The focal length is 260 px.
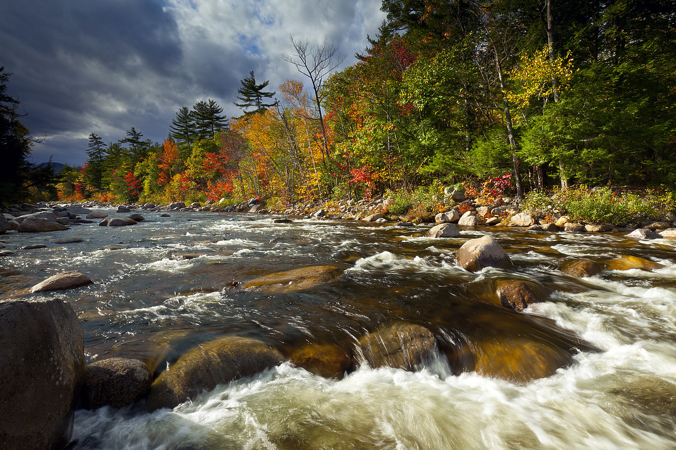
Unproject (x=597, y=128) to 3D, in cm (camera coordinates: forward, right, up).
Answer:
(1002, 999, 372)

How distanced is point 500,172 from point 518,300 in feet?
36.6

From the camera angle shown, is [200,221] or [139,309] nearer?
[139,309]

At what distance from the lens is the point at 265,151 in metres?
25.5

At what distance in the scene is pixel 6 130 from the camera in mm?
19203

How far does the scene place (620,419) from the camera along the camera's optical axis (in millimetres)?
2127

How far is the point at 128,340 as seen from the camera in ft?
10.1

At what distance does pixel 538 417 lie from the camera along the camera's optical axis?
7.20 ft

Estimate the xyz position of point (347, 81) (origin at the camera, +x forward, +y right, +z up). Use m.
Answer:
(18.47, 0.66, 10.20)

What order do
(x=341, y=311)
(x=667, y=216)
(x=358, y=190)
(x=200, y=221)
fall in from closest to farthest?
(x=341, y=311) → (x=667, y=216) → (x=200, y=221) → (x=358, y=190)

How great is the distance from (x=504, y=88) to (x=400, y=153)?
6156 millimetres

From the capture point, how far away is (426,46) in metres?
17.8

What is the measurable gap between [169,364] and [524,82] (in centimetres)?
1528

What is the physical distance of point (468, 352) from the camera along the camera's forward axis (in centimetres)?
303

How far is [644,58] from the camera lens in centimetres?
1110

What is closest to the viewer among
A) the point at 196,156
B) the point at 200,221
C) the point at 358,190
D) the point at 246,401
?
the point at 246,401

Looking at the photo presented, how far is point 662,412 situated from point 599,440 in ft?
2.40

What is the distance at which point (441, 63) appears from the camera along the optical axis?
14.2 meters

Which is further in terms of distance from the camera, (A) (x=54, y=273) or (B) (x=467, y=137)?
(B) (x=467, y=137)

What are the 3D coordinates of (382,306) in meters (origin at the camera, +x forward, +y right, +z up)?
(4.04, 0.69, -1.26)

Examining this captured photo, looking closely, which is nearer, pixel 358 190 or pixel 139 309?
pixel 139 309

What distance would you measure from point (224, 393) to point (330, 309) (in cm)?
183

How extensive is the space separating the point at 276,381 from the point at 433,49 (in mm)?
20703
